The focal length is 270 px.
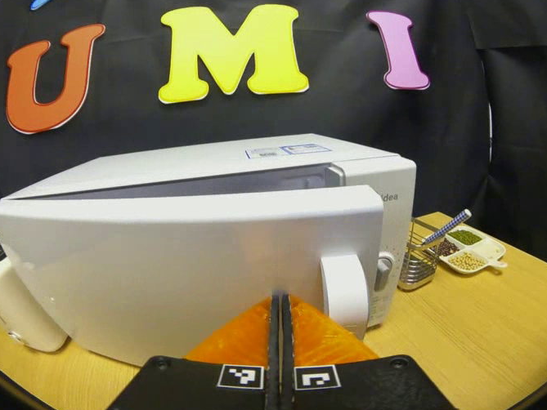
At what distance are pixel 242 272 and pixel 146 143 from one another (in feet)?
1.63

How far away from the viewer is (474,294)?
299 mm

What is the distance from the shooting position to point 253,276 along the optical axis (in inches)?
5.48

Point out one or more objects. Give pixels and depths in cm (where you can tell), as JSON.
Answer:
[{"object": "microwave door", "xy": [177, 261], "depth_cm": 13.1}, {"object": "table", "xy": [504, 318]}, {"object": "handle", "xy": [345, 291], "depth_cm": 12.5}]

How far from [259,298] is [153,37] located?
0.64 meters

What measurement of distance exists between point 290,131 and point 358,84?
0.767 ft

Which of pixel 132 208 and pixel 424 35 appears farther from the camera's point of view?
pixel 424 35

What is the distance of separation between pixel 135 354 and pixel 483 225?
1.09m

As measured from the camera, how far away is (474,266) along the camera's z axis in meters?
0.34

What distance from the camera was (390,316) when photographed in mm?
306

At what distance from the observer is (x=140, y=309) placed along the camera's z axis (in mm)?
143

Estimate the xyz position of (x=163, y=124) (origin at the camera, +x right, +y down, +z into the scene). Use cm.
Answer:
(-24.4, -19.5, 51.3)

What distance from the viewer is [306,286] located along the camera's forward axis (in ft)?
0.48

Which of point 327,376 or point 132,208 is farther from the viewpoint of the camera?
point 132,208

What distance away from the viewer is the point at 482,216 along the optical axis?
0.76 meters

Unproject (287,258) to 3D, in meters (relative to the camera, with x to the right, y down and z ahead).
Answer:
(0.007, 0.033, 0.137)

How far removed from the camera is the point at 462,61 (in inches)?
22.45

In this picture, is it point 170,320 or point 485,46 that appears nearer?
point 170,320
